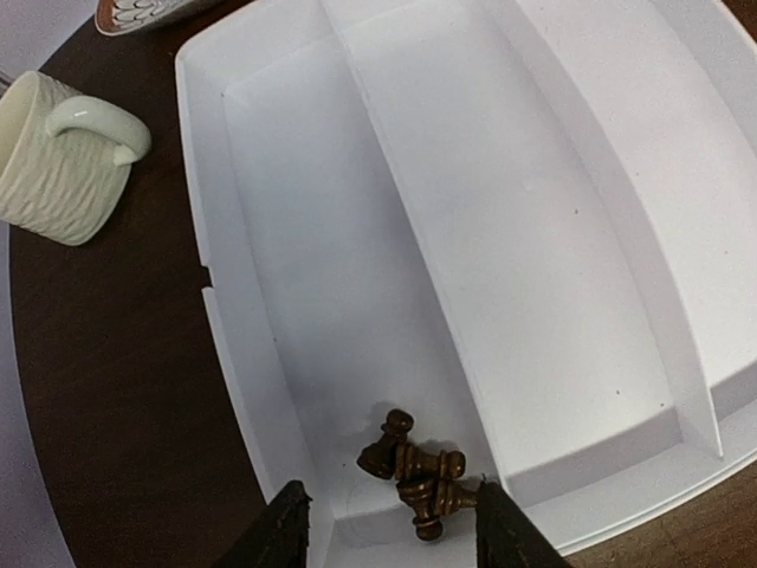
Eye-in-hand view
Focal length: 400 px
How far must I push the gripper forward so the fingertips line up with the white tray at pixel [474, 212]? No need to be exact. 100 millimetres ahead.
How far must I push the gripper forward so the fingertips line up with the patterned saucer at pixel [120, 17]? No need to be exact. 232 millimetres ahead.
How far do I shift left or right to line up with the patterned saucer? No need to be exact. Estimate: 227 millimetres to the left.
